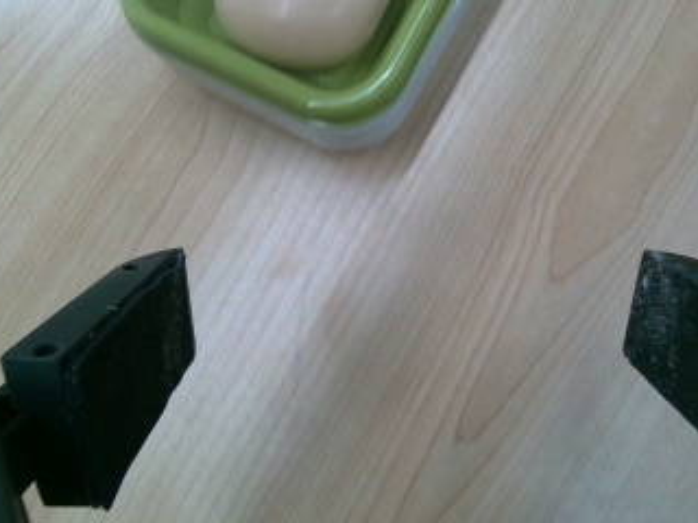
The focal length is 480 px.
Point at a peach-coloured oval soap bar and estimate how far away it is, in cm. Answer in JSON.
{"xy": [299, 33], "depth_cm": 13.6}
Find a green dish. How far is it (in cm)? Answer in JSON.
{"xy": [339, 94], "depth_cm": 12.7}
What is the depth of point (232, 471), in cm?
15.5
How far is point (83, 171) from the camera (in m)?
0.17
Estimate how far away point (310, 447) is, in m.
0.15
